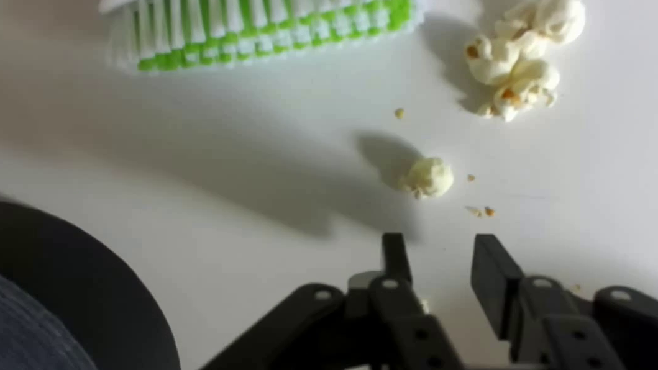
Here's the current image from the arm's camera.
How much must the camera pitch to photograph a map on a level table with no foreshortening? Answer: 10°.
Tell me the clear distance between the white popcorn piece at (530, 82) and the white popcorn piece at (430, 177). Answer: 0.022 m.
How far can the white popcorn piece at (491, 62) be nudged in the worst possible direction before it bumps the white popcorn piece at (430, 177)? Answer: 0.031 m.
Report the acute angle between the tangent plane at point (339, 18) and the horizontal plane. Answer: 77°.
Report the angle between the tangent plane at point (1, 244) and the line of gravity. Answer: 3°.
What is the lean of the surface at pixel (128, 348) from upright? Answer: 2°.
